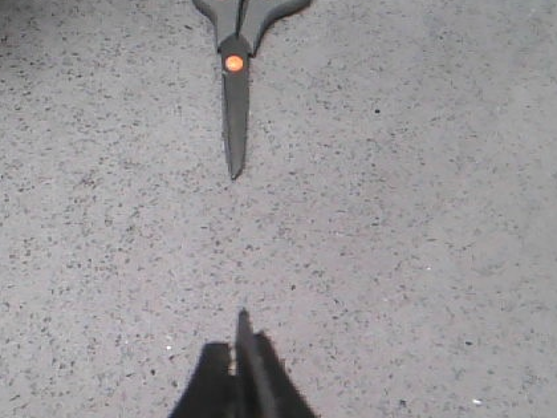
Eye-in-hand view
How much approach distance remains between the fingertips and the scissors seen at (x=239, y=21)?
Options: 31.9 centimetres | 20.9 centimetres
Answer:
31.9 centimetres
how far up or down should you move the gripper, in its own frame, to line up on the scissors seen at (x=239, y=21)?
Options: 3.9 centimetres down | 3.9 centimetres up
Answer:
3.9 centimetres up
